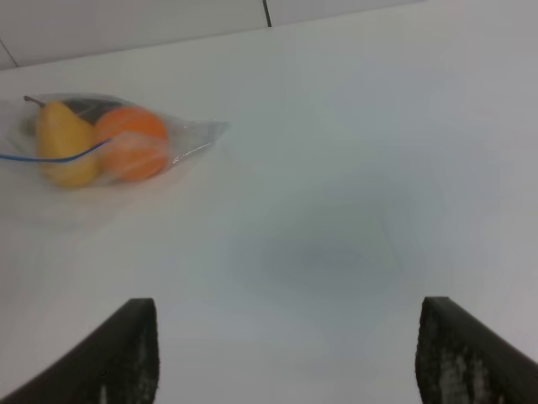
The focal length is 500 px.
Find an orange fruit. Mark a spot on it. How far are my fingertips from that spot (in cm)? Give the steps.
Where the fingertips would meet: at (287, 335), depth ≈ 12.0 cm
Orange fruit: at (135, 156), depth ≈ 51.2 cm
Forward = object depth - fingertip depth = 51.2 - 12.0 = 39.2 cm
Right of the fingertips ≈ -13.7 cm
Down from the fingertips ≈ -8.0 cm
Straight-line distance = √(forward² + right² + down²) = √(39.2² + (-13.7)² + (-8.0)²) = 42.3 cm
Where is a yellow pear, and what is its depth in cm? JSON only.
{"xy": [64, 135], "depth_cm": 50.9}
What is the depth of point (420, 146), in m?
0.47
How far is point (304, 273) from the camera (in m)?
0.41
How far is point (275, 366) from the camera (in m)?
0.36
